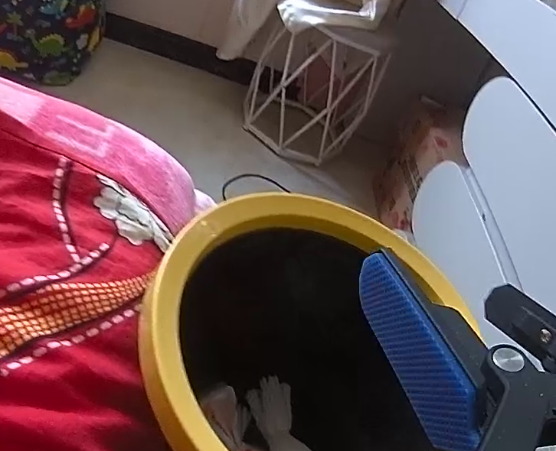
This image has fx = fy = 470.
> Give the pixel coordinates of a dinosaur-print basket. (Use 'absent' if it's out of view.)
<17, 6>
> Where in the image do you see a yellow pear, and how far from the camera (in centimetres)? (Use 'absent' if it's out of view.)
absent
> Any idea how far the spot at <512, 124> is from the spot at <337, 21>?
About 56.4 centimetres, straight-line.
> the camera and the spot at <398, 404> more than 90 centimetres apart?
no
